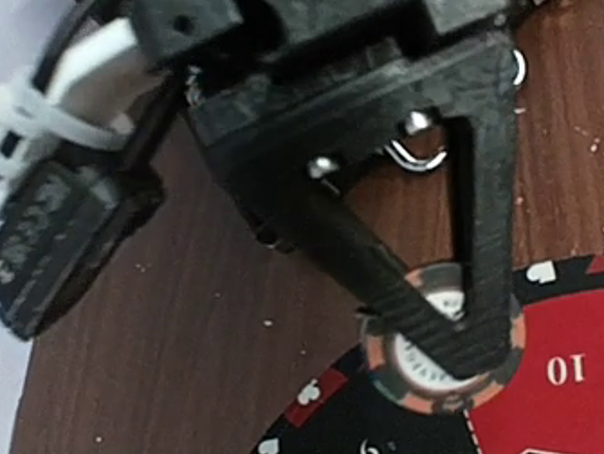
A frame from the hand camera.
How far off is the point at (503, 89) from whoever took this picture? 11.4 centimeters
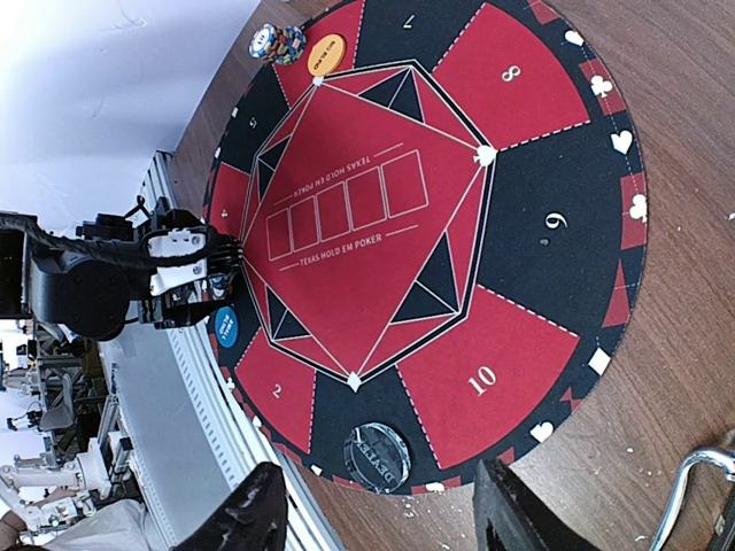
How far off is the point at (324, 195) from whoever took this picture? 34.2 centimeters
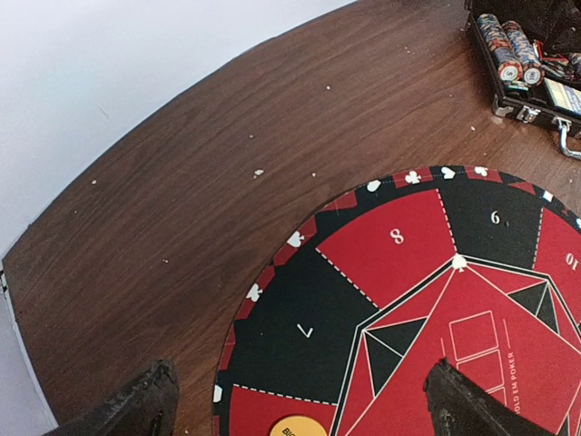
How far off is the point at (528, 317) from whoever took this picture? 22.8 centimeters
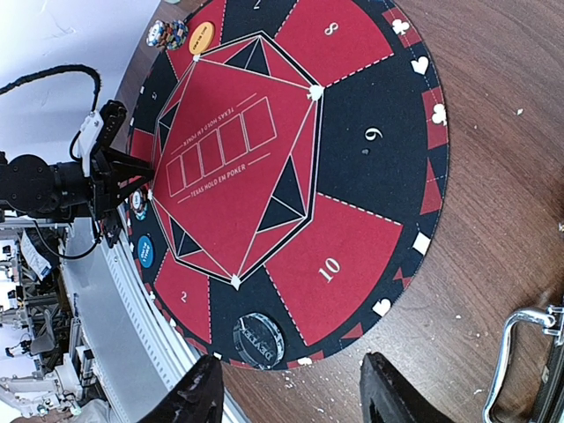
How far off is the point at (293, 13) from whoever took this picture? 26.1 centimeters
